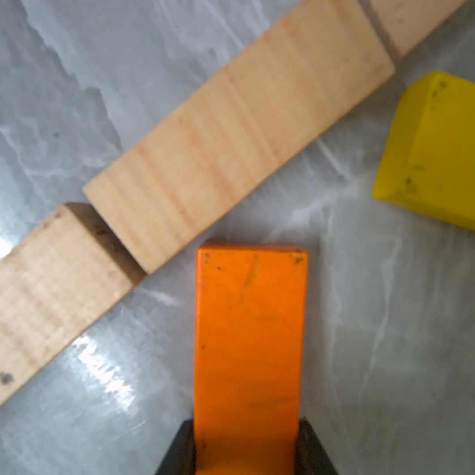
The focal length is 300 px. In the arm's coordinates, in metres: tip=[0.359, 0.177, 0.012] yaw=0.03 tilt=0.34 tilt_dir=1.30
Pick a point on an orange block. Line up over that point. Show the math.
Orange block: pixel (250, 325)
Where the gripper would land: (243, 438)
Error right in the image ≈ 0.000 m
Error up in the image ≈ 0.038 m
Image right, in the arm's axes = (cos(yaw), sin(yaw)) = (cos(0.03), sin(0.03)) = (1.000, 0.030)
Image up, in the arm's axes = (-sin(yaw), cos(yaw)) = (-0.030, 1.000)
Move = error right × image right + error up × image up = 0.000 × (1.000, 0.030) + 0.038 × (-0.030, 1.000) = (-0.001, 0.038) m
Goal = tip + move = (0.359, 0.177) + (-0.001, 0.038) = (0.358, 0.215) m
Distance to move = √((-0.001)² + 0.038²) = 0.038 m
Already lined up (within 0.02 m)? 0.038 ≥ 0.02, so no
